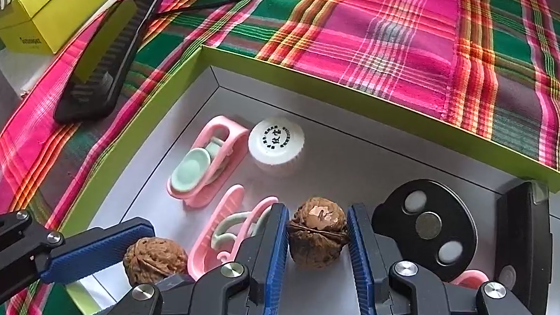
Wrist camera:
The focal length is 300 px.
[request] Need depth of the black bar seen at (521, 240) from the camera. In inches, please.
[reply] The camera is 3.7 inches from the black bar seen at (521, 240).
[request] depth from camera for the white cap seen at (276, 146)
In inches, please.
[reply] Roughly 5.2 inches from the viewpoint.
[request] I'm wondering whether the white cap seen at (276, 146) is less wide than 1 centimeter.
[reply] No
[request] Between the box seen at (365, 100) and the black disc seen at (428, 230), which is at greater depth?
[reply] The box, it's more distant.
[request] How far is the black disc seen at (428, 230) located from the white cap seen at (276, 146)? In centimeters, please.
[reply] approx 7.4 centimeters
